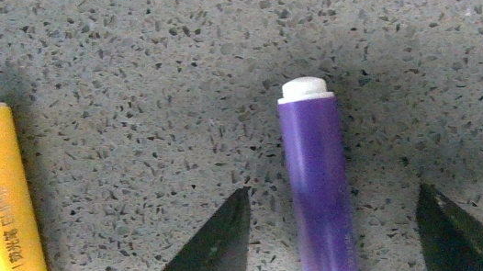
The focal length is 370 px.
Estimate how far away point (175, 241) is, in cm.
11.2
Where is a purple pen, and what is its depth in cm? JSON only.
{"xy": [308, 116], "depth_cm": 9.3}
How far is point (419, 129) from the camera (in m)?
0.103
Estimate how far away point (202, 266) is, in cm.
6.8
